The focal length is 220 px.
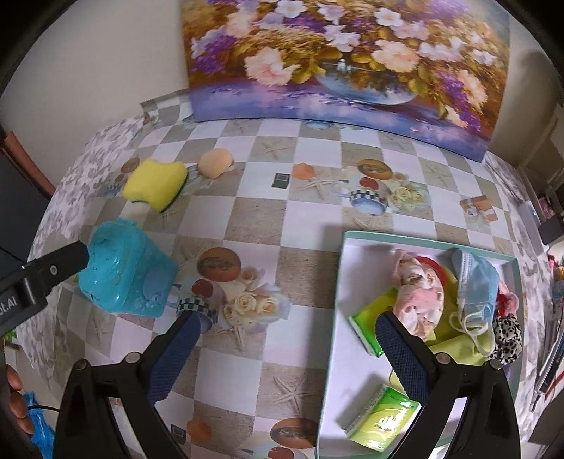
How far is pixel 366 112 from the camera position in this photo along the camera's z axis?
291 mm

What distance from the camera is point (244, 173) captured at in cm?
28.0

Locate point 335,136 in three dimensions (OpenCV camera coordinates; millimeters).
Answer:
(78, -177, 303)

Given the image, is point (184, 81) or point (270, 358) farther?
point (184, 81)

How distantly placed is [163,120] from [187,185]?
10.06 inches

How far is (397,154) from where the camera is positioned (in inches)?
11.28

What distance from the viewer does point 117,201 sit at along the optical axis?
282 mm

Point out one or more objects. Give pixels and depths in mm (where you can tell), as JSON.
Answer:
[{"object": "blue face mask", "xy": [476, 282]}, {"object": "pale green tray", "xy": [363, 273], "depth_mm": 215}, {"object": "pink cloth", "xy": [420, 293], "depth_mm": 150}, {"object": "sponge", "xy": [155, 184], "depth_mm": 249}, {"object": "leopard scrunchie", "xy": [508, 335]}]

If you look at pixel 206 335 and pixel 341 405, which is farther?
pixel 206 335

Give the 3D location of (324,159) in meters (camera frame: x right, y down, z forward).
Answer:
(0.055, -0.126, 0.284)

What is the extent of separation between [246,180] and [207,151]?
0.102 metres

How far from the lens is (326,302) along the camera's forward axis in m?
0.210

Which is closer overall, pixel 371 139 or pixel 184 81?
pixel 371 139

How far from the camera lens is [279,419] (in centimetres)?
16.5

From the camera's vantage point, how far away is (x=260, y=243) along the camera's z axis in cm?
23.8

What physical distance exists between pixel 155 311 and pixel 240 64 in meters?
0.378

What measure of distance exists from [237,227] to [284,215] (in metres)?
0.057

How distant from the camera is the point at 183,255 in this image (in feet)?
0.779
